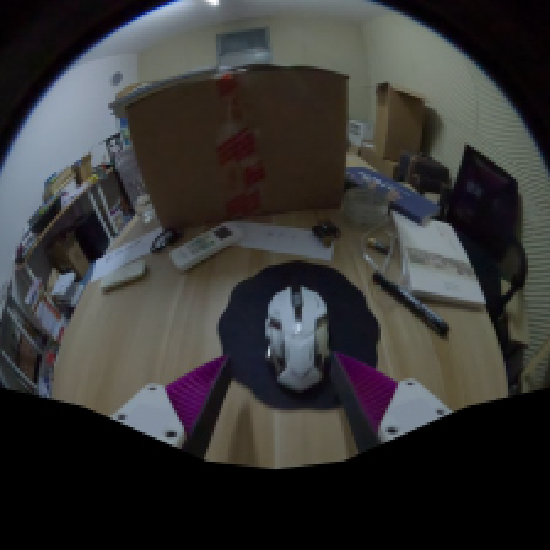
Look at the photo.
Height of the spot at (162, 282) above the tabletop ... 0 mm
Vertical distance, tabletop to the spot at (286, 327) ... 38 mm
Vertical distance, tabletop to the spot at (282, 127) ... 186 mm
